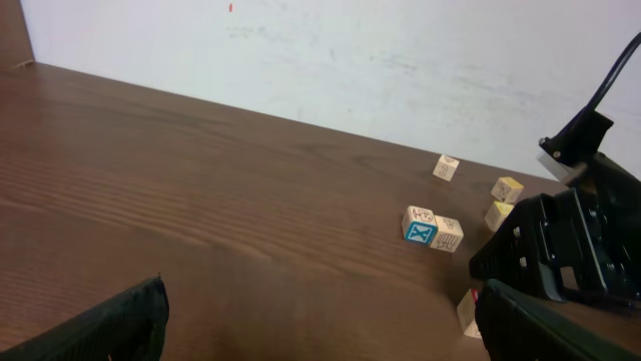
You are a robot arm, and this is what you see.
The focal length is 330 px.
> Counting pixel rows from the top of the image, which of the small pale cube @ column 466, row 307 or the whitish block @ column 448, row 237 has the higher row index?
The small pale cube.
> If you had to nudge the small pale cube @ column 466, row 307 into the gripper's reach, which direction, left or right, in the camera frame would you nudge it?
Left.
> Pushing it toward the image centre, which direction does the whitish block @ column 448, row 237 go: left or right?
Left.
